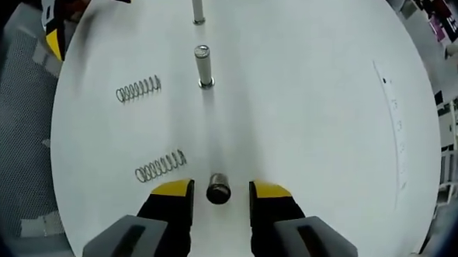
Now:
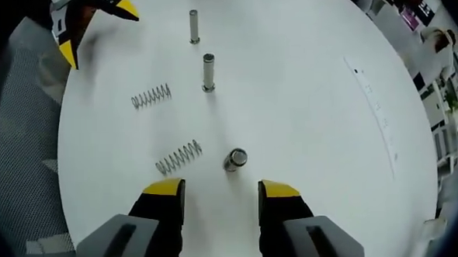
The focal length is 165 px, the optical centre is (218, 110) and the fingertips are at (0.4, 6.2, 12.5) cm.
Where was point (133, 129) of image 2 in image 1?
[118, 126]
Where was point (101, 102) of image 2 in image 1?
[89, 92]
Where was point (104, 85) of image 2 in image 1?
[94, 72]
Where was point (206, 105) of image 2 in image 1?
[202, 103]
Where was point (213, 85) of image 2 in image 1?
[210, 82]
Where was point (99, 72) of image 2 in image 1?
[92, 55]
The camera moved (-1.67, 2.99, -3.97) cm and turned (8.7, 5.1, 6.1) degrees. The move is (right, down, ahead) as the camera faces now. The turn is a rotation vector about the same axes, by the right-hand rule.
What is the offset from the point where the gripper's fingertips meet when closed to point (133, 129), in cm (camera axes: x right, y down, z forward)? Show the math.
Same point in image 1: (118, 126)
Lens distortion: large, but it mostly cancels out here
Corrected for the turn = (118, 126) rotated by (-8.7, -5.1, -6.1) degrees = (97, 166)
Shift in y = 166 - 129 = 37 px
Pixels from centre = 166 - 110 = 56 px
Depth = (focal length × move down - pixels from centre × move ahead) / shift = (165 × 2.99 - 56 × (-3.97)) / 37 = (493.35 - (-222.32)) / 37 = 715.67 / 37 = 19.3 cm
Right of the camera ≈ -11.0 cm
Down from the camera ≈ 2.4 cm
Offset = (right, down, depth) - fingertips = (-11.0, 2.4, 19.3) - (0.4, 6.2, 12.5) = (-11.4, -3.8, 6.8) cm
Is that point where the fingertips would close? no
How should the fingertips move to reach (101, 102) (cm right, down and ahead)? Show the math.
Same point in image 1: (89, 92)
Lens distortion: too large to triangulate
Depth ≈ 19.6 cm
Right of the camera ≈ -17.1 cm
Down from the camera ≈ -1.1 cm
Offset = (right, down, depth) - fingertips = (-17.1, -1.1, 19.6) - (0.4, 6.2, 12.5) = (-17.5, -7.3, 7.1) cm
Is that point where the fingertips would close? no
